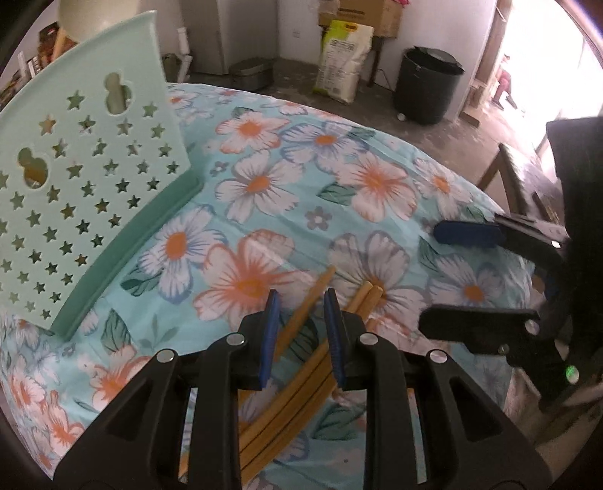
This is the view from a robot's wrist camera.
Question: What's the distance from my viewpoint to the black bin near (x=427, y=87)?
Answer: approx. 909 mm

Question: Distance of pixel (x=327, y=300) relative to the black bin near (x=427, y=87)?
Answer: approx. 1339 mm

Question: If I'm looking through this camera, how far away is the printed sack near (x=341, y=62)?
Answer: approx. 1007 mm

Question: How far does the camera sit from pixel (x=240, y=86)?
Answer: approx. 1193 mm

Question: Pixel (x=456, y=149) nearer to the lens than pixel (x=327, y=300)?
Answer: no

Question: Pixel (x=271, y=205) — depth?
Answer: approx. 154 mm

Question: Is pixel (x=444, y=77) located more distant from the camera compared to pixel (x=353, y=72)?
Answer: no

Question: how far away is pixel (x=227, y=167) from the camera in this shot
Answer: approx. 172 mm

